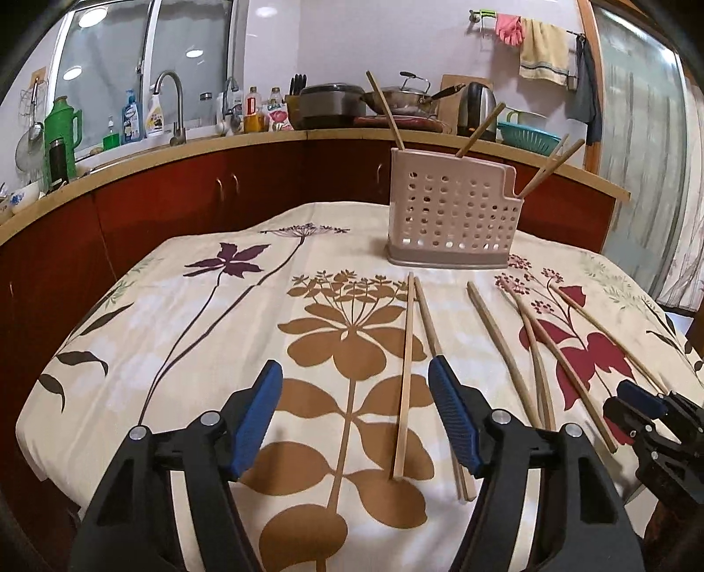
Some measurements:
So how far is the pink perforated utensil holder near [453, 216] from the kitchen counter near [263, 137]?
Measured point to point, the pink perforated utensil holder near [453, 216] and the kitchen counter near [263, 137] are 74.0 cm apart.
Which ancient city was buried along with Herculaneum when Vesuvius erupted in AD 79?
Pompeii
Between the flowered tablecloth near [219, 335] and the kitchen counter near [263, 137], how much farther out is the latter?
The distance from the camera to the kitchen counter near [263, 137] minus the distance to the flowered tablecloth near [219, 335] comes out to 51.5 cm.
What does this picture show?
It shows a kitchen table with wooden sticks and a plastic basket on it, seen from between black gripper fingers.
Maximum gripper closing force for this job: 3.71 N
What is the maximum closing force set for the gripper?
3.71 N
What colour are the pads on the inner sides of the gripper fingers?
The pads are blue.
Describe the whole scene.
A table with a plant-patterned cloth stands in a kitchen, with several thin wooden sticks lying on it and more standing in a plastic basket. Behind it, a curved counter holds cookware, bottles and other kitchen items, and cloths hang on the wall. Black gripper fingers with pads reach in from the bottom of the view.
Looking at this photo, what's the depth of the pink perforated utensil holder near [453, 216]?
The pink perforated utensil holder near [453, 216] lies at roughly 30.7 cm from the camera.
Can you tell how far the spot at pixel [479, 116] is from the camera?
In this image, the depth of the spot at pixel [479, 116] is roughly 68.3 cm.
